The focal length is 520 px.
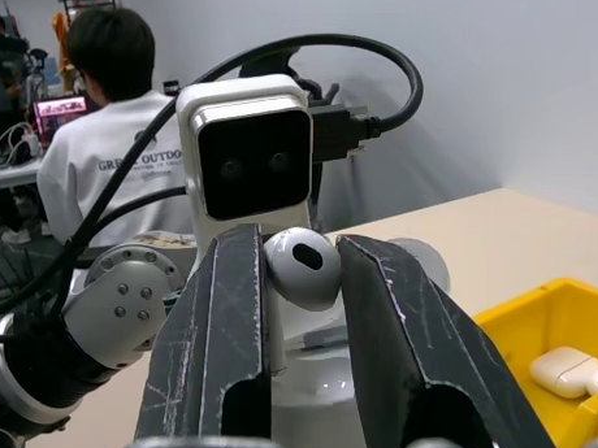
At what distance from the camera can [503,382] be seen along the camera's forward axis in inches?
2.54

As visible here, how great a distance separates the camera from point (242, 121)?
16.8cm

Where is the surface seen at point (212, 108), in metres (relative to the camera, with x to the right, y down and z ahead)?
(-0.029, -0.039, 0.169)

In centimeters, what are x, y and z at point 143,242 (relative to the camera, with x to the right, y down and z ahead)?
(-8.0, 0.9, 26.0)

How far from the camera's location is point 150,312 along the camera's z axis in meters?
0.255

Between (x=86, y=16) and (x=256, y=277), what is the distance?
123.9 cm

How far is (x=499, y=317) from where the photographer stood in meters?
0.398

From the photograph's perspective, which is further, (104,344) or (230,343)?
(104,344)

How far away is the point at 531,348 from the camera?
0.419 m

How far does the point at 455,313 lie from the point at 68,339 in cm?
23.9

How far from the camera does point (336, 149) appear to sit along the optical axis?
0.199 metres

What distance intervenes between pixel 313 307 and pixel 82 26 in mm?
1211

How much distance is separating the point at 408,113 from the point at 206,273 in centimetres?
15.7

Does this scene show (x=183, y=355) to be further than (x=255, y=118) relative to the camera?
No

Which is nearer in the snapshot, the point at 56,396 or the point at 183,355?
the point at 183,355

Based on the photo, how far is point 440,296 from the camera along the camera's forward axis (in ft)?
0.243

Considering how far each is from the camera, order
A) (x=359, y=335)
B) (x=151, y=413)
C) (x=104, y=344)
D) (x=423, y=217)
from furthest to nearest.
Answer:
(x=423, y=217)
(x=104, y=344)
(x=359, y=335)
(x=151, y=413)

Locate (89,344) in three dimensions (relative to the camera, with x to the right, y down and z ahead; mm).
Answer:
(-109, 63, 259)

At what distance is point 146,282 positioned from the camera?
0.251m

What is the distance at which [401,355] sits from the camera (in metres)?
0.066

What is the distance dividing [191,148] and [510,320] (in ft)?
1.048

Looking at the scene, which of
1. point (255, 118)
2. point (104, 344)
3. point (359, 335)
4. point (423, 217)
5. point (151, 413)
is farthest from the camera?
point (423, 217)
